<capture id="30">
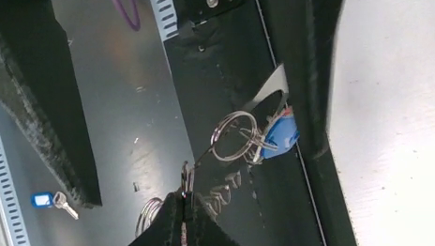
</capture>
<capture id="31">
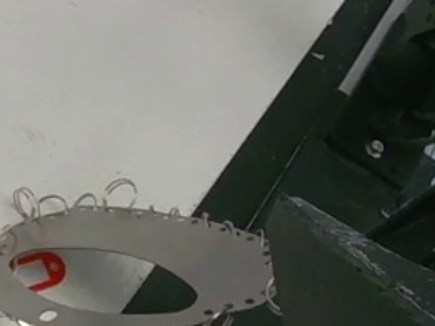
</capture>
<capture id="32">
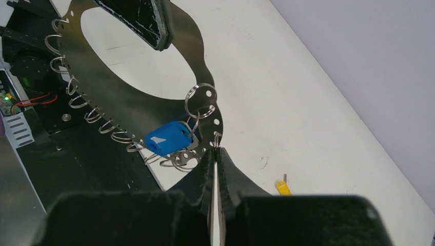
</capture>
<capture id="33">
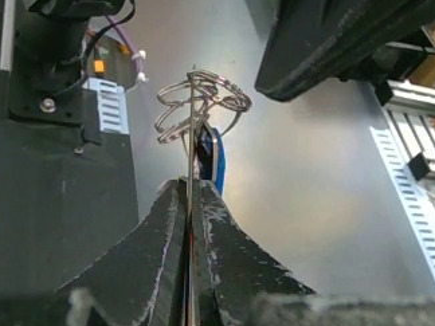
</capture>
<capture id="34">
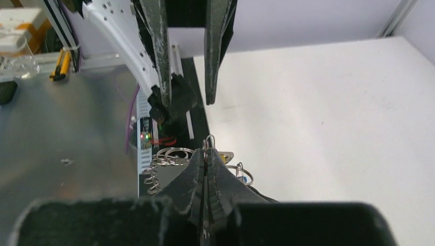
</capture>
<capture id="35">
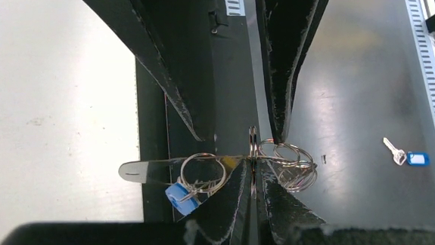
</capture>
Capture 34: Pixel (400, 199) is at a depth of 0.498 m.
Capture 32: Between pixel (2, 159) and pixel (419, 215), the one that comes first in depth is pixel (2, 159).
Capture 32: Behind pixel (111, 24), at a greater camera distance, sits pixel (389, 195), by 0.147 m.
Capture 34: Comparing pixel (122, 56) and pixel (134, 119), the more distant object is pixel (134, 119).
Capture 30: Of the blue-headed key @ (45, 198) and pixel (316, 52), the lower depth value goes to pixel (316, 52).
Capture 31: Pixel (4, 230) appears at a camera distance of 0.416 m.
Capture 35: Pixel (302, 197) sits 0.464 m from the camera.
